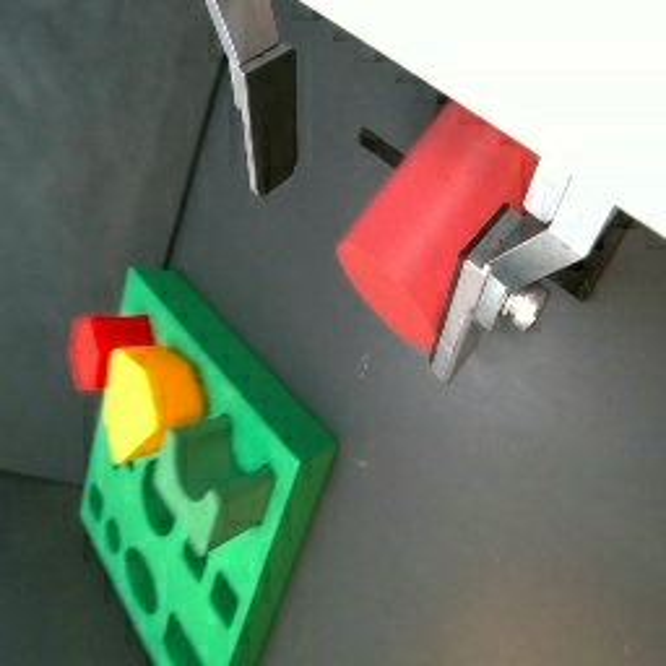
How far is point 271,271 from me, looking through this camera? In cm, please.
34.7

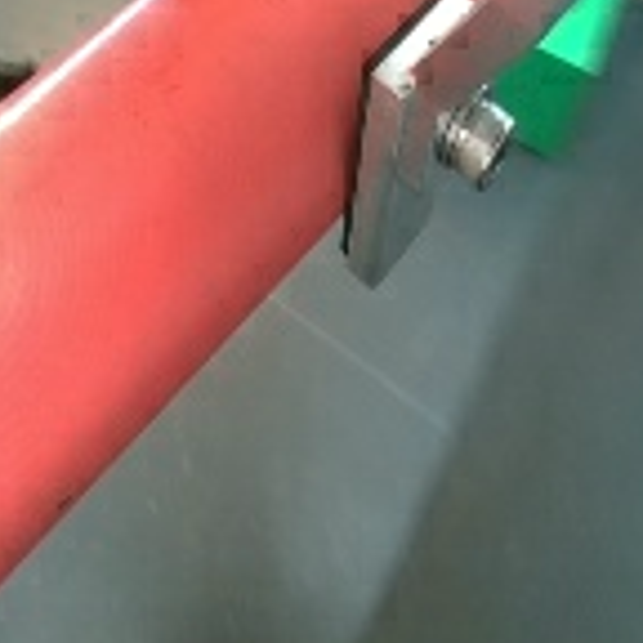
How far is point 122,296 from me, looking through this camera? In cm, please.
10.8

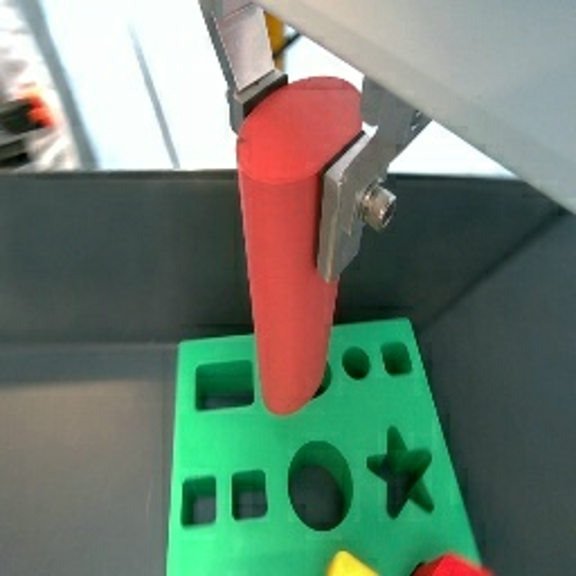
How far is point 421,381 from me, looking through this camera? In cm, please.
32.6

